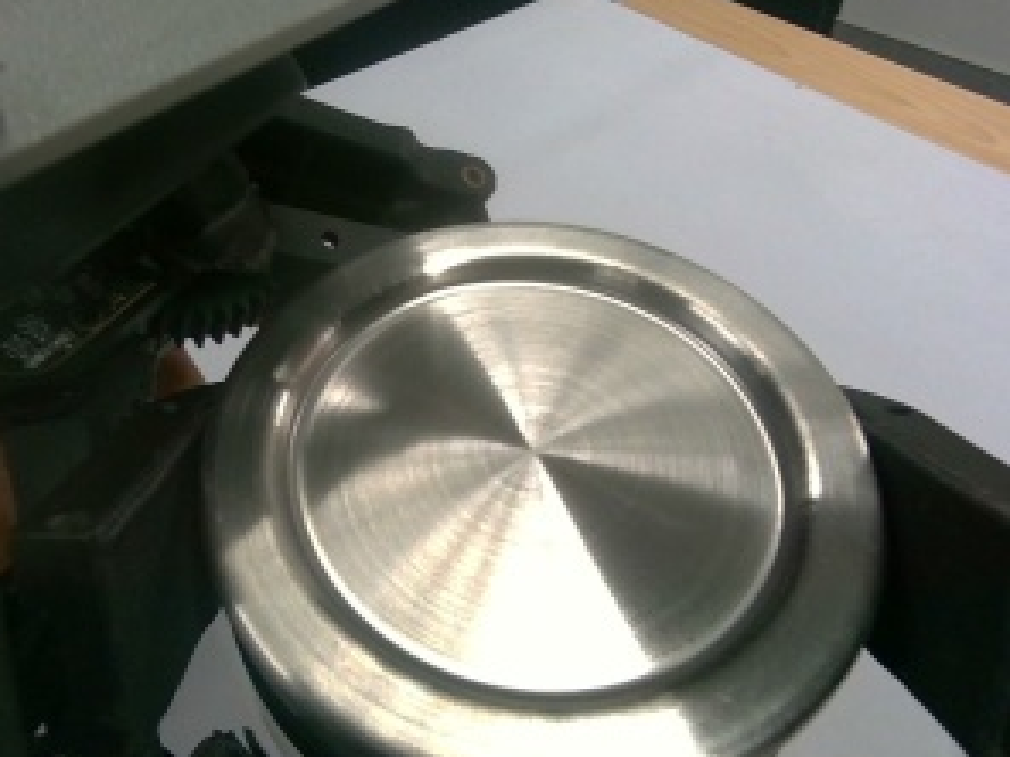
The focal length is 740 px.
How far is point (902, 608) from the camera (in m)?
0.07
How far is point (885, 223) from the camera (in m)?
0.34
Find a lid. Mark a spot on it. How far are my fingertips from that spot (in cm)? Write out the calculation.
Where the fingertips would meet: at (507, 427), depth ≈ 11.2 cm
Lid: at (544, 506), depth ≈ 7.2 cm
Forward = object depth - fingertip depth = 7.2 - 11.2 = -4.0 cm
Right of the fingertips ≈ 0.0 cm
Down from the fingertips ≈ 0.5 cm
Total distance = √(forward² + right² + down²) = √((-4.0)² + 0.0² + 0.5²) = 4.0 cm
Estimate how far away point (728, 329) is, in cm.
8.4
